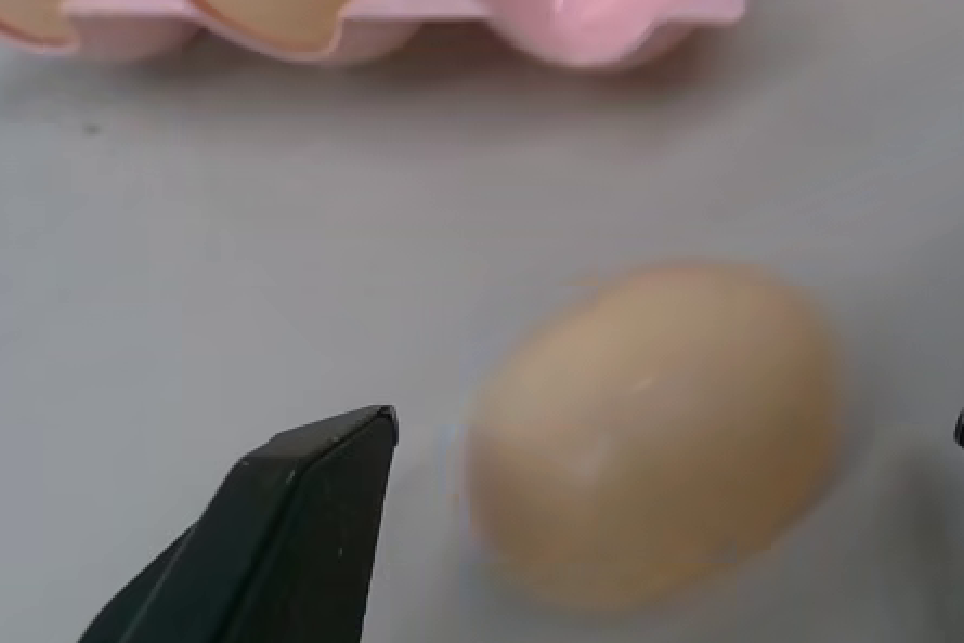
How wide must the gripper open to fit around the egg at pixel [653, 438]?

4.8cm

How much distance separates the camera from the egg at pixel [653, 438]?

9.1cm

